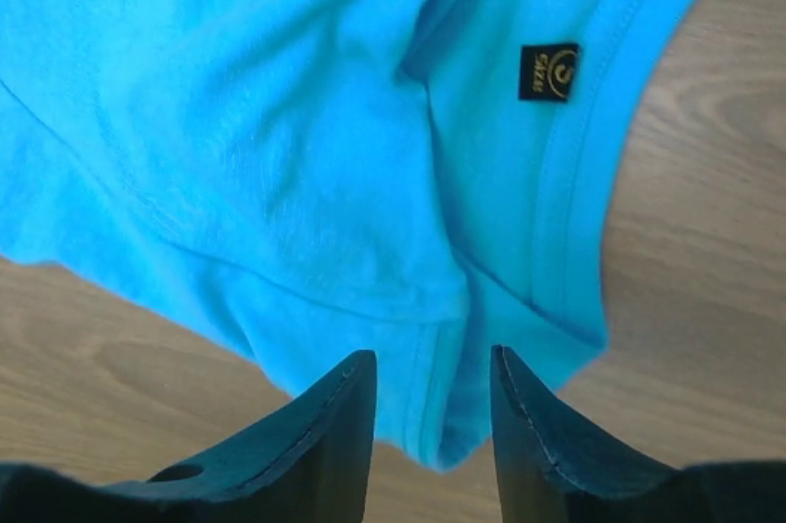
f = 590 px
the small dark label, width
Report lengths in millimetres. No need to be exact.
15mm.
Depth to the small dark label, please. Report lengths in millimetres. No need to be exact.
167mm.
What is the direct line distance between the small dark label at (546, 74) and the cloth at (266, 132), in millimetres? No need to be exact.
84mm.
